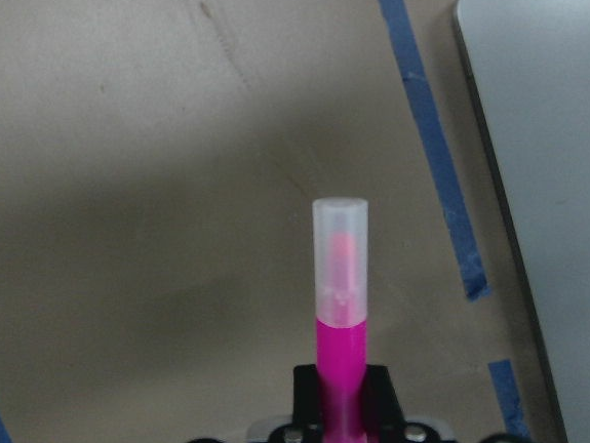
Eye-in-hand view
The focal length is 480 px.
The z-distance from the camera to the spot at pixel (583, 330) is 8.0 inches.
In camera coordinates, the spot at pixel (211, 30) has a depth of 7.9 inches.
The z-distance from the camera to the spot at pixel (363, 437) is 4.8 inches.
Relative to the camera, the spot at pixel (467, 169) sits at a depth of 8.0 inches.
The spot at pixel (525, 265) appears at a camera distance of 7.8 inches.
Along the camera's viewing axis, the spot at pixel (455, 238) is 8.2 inches out.
